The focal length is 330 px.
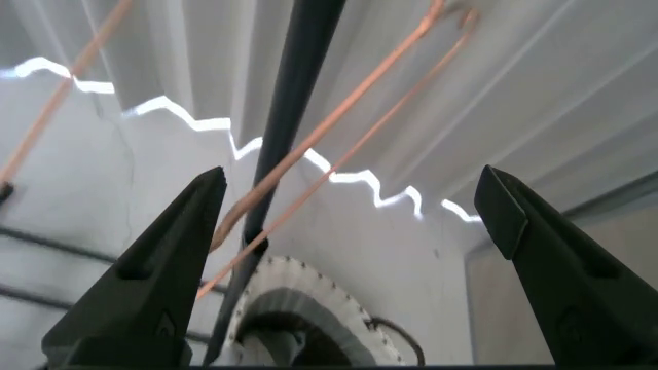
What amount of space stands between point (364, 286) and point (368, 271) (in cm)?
5.6

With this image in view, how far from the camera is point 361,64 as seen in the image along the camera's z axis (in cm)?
89.6

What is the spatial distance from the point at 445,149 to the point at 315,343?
730mm

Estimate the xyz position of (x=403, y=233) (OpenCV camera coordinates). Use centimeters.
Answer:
(30.9, 19.0, 133.2)

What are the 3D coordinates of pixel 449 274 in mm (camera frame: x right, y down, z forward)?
(490, 351, 1315)

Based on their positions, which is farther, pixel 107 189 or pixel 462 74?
pixel 107 189

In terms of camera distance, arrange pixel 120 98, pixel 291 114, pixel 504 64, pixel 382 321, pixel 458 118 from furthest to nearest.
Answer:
pixel 120 98 → pixel 458 118 → pixel 504 64 → pixel 382 321 → pixel 291 114

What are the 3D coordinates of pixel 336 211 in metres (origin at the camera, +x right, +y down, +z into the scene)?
(0.040, 0.095, 1.283)

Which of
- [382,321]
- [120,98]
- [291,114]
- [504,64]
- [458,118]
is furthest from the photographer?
[120,98]

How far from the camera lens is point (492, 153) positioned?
1.063 m

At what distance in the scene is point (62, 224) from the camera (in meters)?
0.979

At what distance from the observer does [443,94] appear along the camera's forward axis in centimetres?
92.5

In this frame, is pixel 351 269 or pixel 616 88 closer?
pixel 616 88

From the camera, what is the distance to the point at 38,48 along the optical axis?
1110 mm

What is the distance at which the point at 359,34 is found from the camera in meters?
0.825

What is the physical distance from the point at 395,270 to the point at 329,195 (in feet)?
1.238

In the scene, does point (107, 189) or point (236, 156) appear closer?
point (107, 189)

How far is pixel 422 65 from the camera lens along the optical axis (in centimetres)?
86.3

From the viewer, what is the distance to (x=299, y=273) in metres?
0.726

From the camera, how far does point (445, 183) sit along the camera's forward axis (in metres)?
1.251

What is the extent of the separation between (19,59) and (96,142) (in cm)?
40.1

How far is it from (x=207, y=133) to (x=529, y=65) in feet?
3.462

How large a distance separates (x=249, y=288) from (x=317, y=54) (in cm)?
55.5
